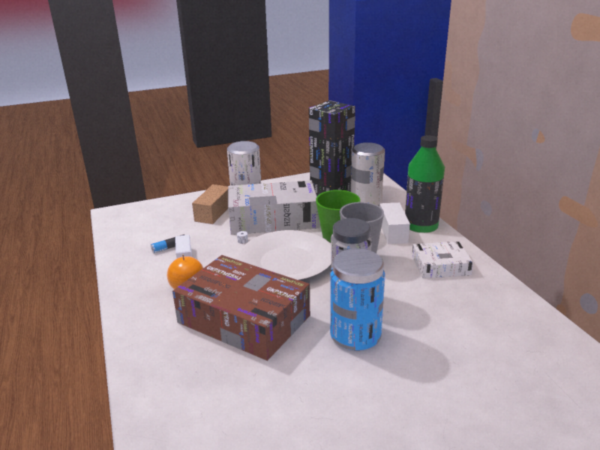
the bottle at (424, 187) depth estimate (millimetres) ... 1031
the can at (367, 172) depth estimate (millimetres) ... 1129
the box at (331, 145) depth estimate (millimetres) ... 1127
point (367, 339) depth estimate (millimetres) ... 777
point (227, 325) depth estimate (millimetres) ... 789
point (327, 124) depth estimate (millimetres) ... 1112
